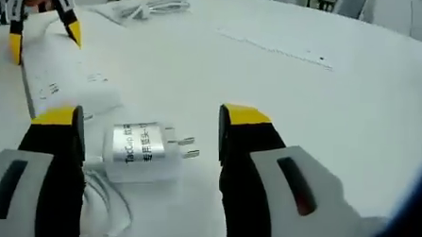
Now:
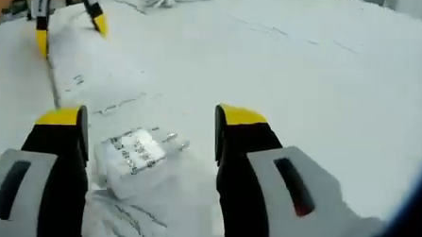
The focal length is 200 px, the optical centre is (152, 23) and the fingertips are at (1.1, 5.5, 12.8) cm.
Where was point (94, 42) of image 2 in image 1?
[69, 49]
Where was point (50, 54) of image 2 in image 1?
[24, 60]
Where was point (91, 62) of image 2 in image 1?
[66, 70]
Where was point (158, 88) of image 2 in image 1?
[135, 99]
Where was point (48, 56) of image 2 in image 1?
[22, 62]
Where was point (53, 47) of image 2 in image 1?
[27, 53]
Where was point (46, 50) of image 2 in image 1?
[20, 56]
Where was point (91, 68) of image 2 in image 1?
[66, 76]
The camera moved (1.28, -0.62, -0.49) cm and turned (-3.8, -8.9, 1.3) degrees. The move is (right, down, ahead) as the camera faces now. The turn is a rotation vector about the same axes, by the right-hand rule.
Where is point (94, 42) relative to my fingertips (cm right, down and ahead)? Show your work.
Match in image 1: (69, 49)
Lens distortion: too large to triangulate
Depth by eye ≈ 28.2 cm
Right of the camera ≈ -8.3 cm
Down from the camera ≈ 2.8 cm
From the fingertips = (right, down, depth) − fingertips = (-8.3, 2.8, 28.2) − (1.1, 5.5, 12.8) = (-9.4, -2.7, 15.4) cm
Between the fingers? no
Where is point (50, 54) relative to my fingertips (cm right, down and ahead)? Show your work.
Match in image 1: (24, 60)
Lens distortion: too large to triangulate
Depth by eye ≈ 27.8 cm
Right of the camera ≈ -15.7 cm
Down from the camera ≈ 4.8 cm
From the fingertips = (right, down, depth) − fingertips = (-15.7, 4.8, 27.8) − (1.1, 5.5, 12.8) = (-16.8, -0.7, 15.0) cm
Between the fingers? no
